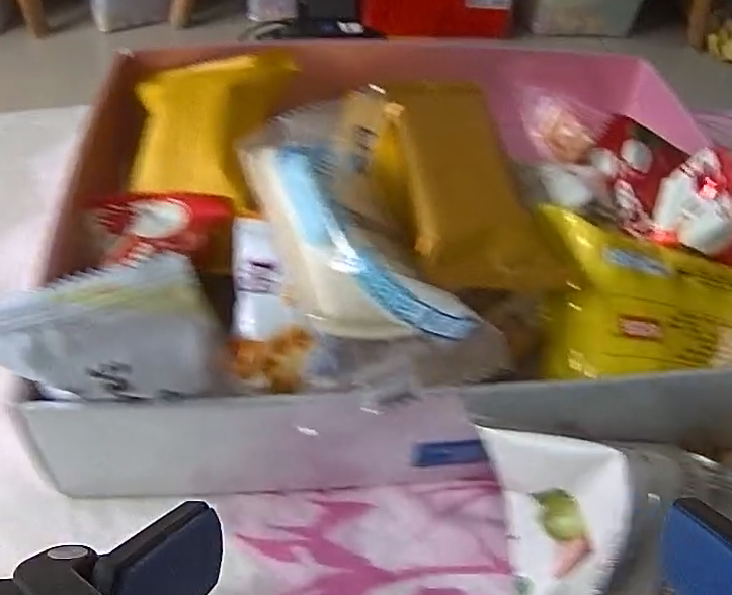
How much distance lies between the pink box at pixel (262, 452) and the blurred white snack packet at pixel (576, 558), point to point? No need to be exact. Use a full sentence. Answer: Measured in 3D, the distance from the pink box at pixel (262, 452) to the blurred white snack packet at pixel (576, 558) is 3 in.
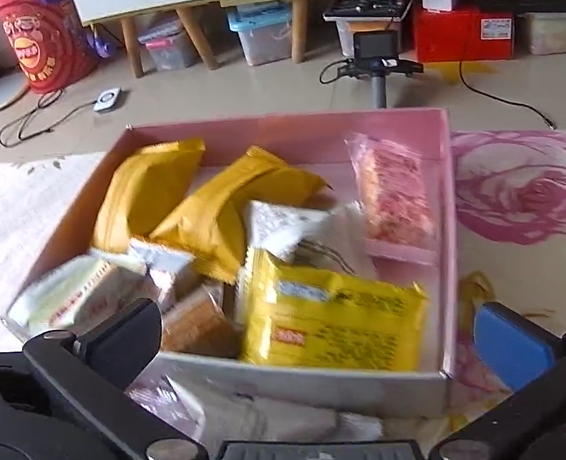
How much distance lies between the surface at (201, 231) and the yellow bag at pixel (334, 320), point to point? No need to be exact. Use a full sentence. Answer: Measured in 3D, the distance from the surface at (201, 231) to the yellow bag at pixel (334, 320) is 4 in.
